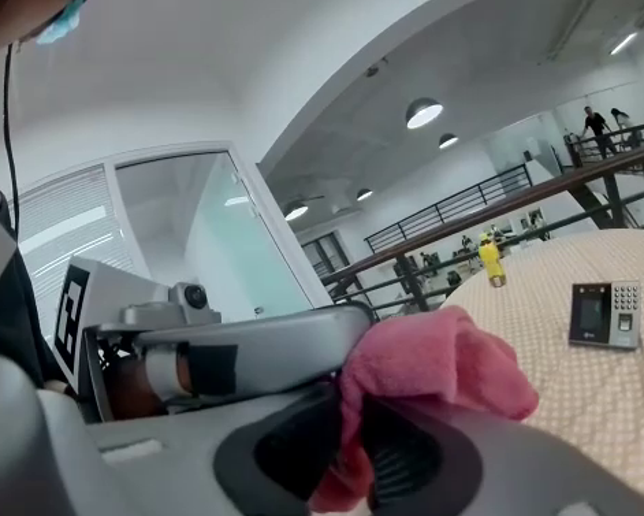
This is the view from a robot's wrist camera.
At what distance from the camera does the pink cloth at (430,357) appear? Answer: About 2.9in.
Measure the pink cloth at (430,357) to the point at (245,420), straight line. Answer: Around 3.1in, point to point.
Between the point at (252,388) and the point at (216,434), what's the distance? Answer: ~0.9in
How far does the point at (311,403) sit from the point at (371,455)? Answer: 2.0in or so.
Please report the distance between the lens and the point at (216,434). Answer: The camera is 2.0in from the point at (216,434).
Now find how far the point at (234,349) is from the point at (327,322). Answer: It's about 1.5in.
